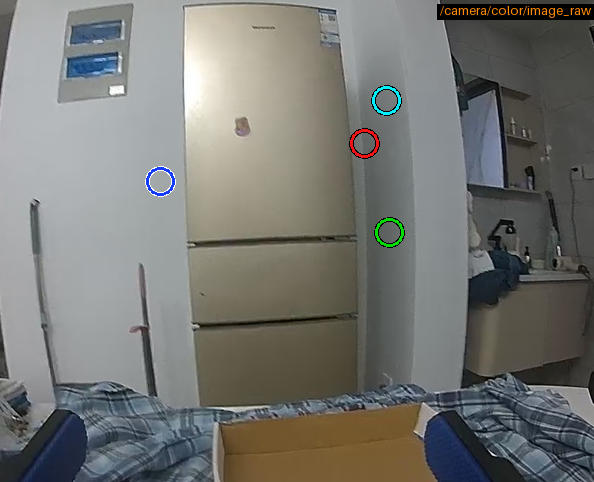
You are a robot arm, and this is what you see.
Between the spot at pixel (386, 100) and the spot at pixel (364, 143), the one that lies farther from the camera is the spot at pixel (364, 143).
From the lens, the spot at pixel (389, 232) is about 1.62 m away.
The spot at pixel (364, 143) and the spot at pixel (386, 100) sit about 0.29 m from each other.
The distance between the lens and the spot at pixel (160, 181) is 1.64 m.
